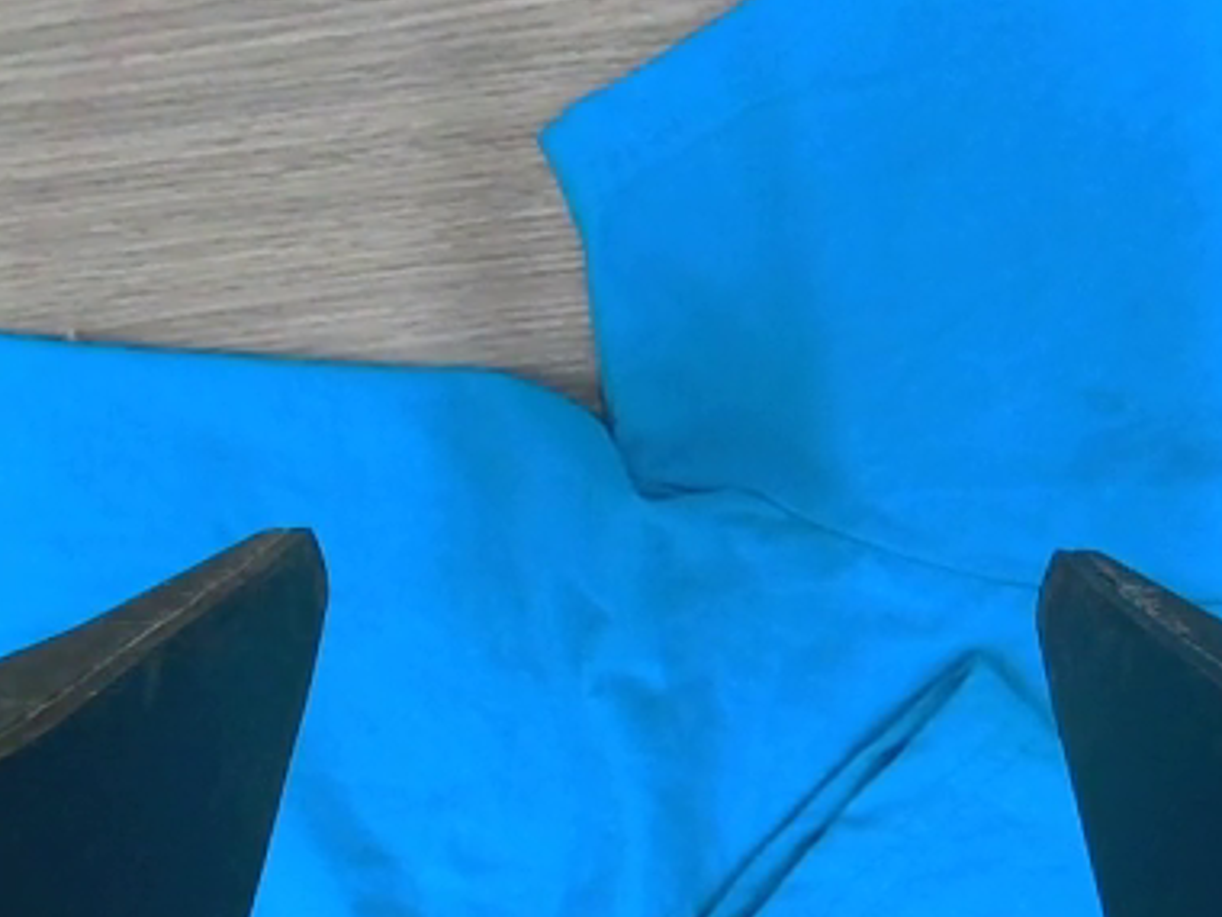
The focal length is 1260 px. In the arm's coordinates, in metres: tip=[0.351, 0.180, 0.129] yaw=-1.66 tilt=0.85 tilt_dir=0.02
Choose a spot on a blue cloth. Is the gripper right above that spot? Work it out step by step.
Blue cloth: pixel (1088, 207)
Going straight down, the gripper lands at: (744, 502)
Gap right in the image ≈ 0.068 m
Gap up in the image ≈ 0.060 m
Image right, in the arm's axes = (cos(yaw), sin(yaw)) = (cos(-1.66), sin(-1.66)) = (-0.089, -0.996)
Image up, in the arm's axes = (-sin(yaw), cos(yaw)) = (0.996, -0.089)
Move = gap right × image right + gap up × image up = 0.068 × (-0.089, -0.996) + 0.060 × (0.996, -0.089) = (0.054, -0.073) m
Target = tip + move = (0.351, 0.180) + (0.054, -0.073) = (0.405, 0.107) m
Length of the move = √(0.054² + (-0.073)²) = 0.091 m
Lined up (within 0.02 m)? 0.091 ≥ 0.02, so no
